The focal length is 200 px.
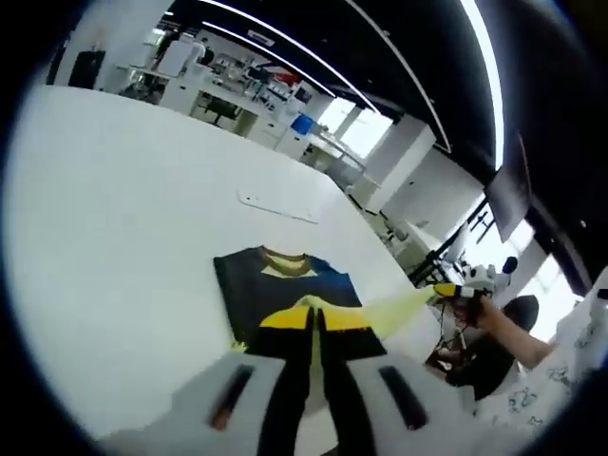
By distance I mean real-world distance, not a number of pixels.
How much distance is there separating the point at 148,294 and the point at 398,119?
632.9 cm

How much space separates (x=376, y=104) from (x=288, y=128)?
4.431 meters

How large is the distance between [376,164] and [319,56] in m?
3.265

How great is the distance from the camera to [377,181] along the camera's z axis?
4.426 meters

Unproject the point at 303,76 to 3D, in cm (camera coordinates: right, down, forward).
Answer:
(-34.2, -529.3, 584.8)

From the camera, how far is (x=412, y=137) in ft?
12.755

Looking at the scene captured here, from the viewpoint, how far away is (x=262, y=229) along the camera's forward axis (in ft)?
1.596

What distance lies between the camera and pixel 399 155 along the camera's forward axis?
409.7cm

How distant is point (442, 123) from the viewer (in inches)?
132.68

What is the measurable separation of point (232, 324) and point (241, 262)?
126 millimetres

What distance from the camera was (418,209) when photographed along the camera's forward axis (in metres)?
4.708

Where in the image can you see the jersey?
(290,304)

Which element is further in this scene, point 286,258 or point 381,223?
point 381,223

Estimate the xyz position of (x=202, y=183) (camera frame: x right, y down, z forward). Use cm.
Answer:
(-29.3, -10.3, 46.8)

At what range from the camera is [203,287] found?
10.75 inches

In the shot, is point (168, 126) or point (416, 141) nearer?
point (168, 126)

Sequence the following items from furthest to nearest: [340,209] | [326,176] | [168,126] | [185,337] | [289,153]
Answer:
[289,153] > [326,176] > [340,209] > [168,126] > [185,337]

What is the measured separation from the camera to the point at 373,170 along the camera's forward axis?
14.926 feet
